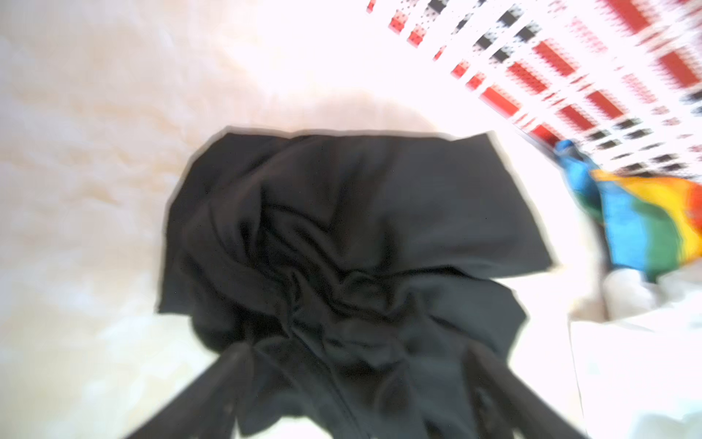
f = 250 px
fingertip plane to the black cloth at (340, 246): 4.9 cm
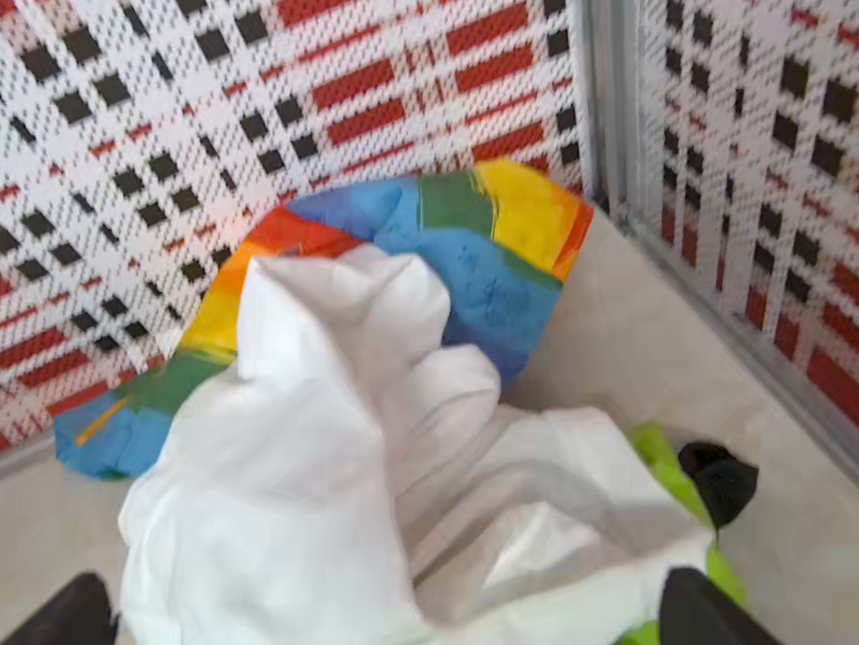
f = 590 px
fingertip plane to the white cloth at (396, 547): 9.4 cm
